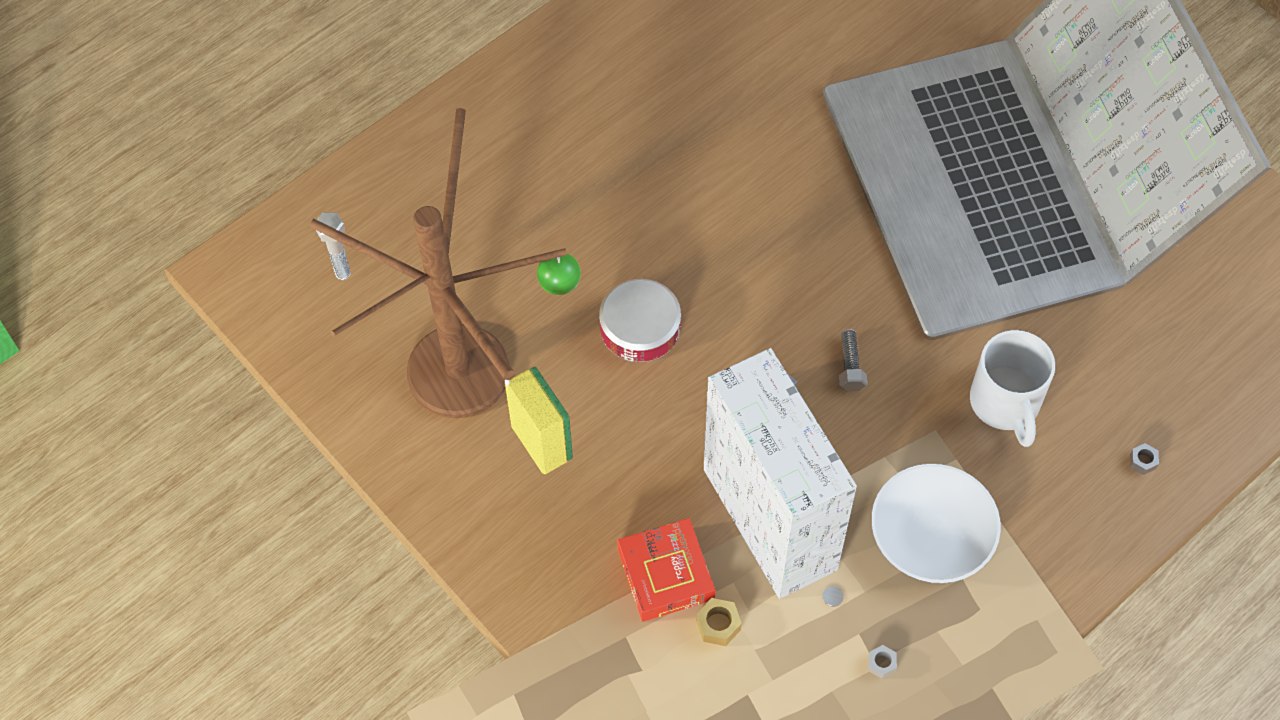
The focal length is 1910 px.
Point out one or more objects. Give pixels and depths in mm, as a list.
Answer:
- bolt (335, 244): 1862 mm
- ball (559, 275): 1836 mm

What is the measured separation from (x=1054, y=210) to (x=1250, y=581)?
86.2cm

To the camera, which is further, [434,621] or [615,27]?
[434,621]

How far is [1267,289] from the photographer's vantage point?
6.657 feet

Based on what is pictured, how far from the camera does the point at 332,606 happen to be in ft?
8.716

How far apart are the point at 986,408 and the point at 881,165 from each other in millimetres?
318

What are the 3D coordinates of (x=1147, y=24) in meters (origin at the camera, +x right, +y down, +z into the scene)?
(0.534, -0.353, 2.006)

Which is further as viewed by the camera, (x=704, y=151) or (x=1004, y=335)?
(x=704, y=151)

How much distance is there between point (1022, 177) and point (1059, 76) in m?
0.123

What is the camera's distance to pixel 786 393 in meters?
1.744

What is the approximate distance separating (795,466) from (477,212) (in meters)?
0.552

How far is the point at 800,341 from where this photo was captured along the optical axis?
200.5cm

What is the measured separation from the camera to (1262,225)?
206.6 centimetres

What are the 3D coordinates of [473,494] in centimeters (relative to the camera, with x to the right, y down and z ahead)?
(-16.8, 13.6, 192.7)

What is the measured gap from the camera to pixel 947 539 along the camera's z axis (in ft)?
6.216

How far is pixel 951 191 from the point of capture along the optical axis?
6.808 feet

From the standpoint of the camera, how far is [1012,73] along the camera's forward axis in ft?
7.045

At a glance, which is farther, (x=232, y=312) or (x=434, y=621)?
(x=434, y=621)
